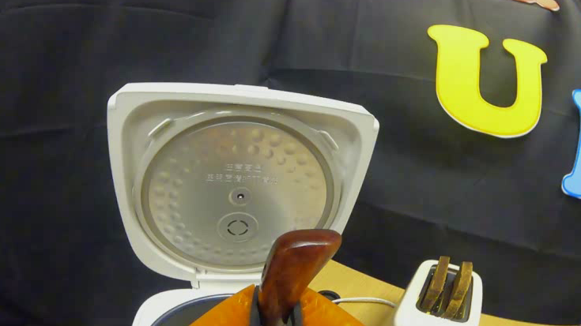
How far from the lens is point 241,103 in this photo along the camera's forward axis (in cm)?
19.2

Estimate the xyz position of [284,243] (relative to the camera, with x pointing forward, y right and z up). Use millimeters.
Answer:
(92, -2, -35)

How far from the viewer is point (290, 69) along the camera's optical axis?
890 millimetres

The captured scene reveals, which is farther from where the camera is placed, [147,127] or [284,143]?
[284,143]

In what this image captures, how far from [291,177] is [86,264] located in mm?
888

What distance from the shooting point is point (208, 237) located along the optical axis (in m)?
0.259

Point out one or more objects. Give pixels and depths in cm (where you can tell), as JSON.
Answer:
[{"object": "wooden spoon", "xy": [287, 275], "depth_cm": 9.4}, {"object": "white toaster", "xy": [437, 315]}]

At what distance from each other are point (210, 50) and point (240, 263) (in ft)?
2.756

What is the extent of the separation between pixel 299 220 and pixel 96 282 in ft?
3.007

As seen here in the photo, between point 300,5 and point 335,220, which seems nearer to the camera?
point 335,220

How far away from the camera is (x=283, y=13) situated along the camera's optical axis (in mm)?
966

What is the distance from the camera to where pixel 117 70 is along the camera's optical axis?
0.608m

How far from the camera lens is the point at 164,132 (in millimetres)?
190

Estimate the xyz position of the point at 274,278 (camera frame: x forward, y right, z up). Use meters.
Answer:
(0.095, -0.006, -0.054)

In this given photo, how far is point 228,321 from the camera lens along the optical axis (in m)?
0.088

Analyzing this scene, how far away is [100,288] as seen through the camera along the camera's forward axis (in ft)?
2.114

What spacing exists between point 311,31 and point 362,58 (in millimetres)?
260

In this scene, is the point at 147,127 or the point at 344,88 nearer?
the point at 147,127
